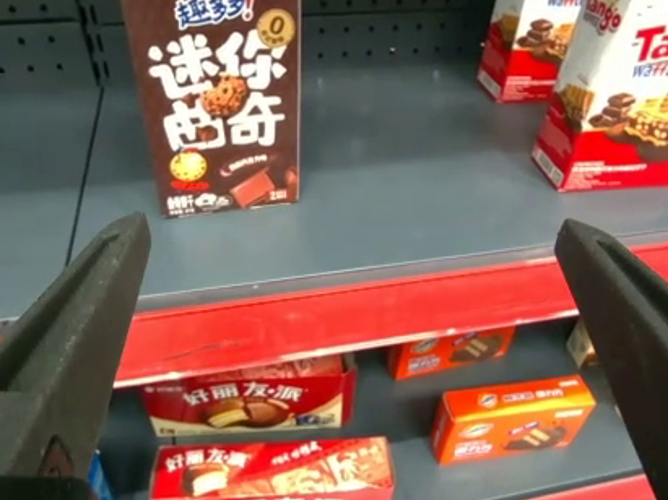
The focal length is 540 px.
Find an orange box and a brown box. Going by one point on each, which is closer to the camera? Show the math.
Orange box: pixel (512, 416), depth ≈ 51.2 cm
Brown box: pixel (208, 78), depth ≈ 25.8 cm
Comparison: 25.8 < 51.2
Answer: brown box
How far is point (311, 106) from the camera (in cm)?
40.6
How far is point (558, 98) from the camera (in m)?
0.31
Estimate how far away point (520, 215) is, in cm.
30.1
